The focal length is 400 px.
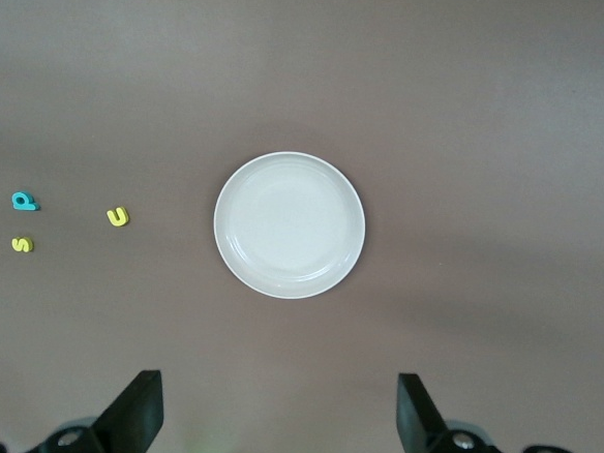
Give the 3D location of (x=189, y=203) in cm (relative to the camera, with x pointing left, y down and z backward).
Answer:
(15.4, -3.2, -55.4)

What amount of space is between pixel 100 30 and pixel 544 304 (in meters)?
0.69

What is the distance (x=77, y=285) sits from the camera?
1.969 ft

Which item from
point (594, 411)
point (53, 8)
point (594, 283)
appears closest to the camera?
point (53, 8)

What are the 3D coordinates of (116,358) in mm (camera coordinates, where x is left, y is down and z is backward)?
(293, 208, -629)

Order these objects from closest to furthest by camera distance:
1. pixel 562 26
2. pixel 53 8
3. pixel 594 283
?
pixel 562 26 → pixel 53 8 → pixel 594 283

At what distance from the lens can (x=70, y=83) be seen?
52.5 cm

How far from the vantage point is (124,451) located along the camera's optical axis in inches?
4.65

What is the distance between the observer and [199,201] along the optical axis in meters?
0.55

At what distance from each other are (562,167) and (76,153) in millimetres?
642

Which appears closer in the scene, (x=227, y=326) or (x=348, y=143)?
(x=348, y=143)

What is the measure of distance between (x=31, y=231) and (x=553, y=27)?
2.420 feet

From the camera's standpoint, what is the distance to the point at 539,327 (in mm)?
561

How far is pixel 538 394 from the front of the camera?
58.8 centimetres

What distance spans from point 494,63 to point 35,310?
73.5 cm

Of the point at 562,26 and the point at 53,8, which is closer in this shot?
the point at 562,26

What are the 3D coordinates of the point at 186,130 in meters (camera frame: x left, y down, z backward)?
(0.151, -0.125, -0.529)

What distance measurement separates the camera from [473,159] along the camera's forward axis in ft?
1.67

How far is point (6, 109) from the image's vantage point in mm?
539

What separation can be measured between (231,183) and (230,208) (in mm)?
37

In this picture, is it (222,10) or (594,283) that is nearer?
(222,10)

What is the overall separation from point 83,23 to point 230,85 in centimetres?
19.6

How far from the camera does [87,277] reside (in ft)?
1.95
